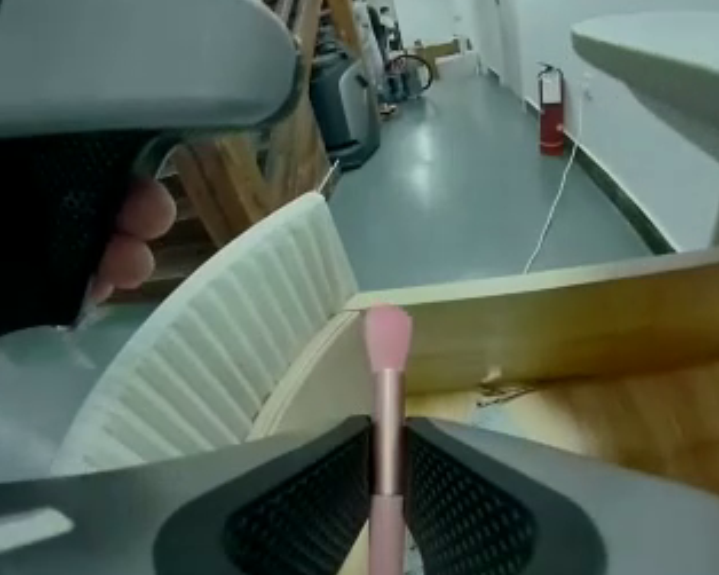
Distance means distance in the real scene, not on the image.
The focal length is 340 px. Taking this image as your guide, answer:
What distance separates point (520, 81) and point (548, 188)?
146.3 centimetres

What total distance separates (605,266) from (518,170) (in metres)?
1.594

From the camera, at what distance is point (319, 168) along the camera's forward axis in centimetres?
176.7

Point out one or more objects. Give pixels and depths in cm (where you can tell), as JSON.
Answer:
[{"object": "ribbed white panel", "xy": [204, 363], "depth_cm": 14.5}, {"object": "slim pink brush", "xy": [388, 523]}]

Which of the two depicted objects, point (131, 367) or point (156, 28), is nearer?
point (156, 28)

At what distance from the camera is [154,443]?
12.1cm

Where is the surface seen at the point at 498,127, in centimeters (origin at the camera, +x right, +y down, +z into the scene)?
(91.1, -105.5, 202.5)

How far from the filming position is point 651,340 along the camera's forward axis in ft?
0.616

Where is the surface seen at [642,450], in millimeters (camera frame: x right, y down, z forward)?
(181, 112, 177)

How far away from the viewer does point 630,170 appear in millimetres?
945

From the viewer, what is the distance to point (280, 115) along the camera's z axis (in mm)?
64

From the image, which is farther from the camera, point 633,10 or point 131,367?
point 633,10

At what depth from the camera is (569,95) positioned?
53.05 inches

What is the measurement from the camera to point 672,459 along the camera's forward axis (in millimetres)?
164

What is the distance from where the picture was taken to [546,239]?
111.4 cm

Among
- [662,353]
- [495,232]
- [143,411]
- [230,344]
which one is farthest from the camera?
[495,232]

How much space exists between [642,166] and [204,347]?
50.19 inches

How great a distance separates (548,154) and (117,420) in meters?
1.934
